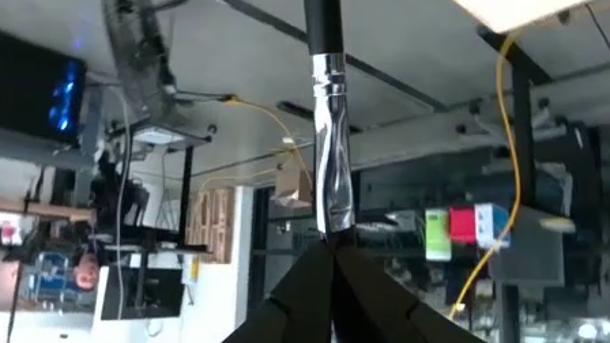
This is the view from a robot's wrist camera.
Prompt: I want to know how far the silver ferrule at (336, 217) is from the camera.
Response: 0.3 ft

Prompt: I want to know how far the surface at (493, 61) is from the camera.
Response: 7.1 ft

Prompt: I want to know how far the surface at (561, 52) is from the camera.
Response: 6.6 ft

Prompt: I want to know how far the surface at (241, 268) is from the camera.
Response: 15.0 ft

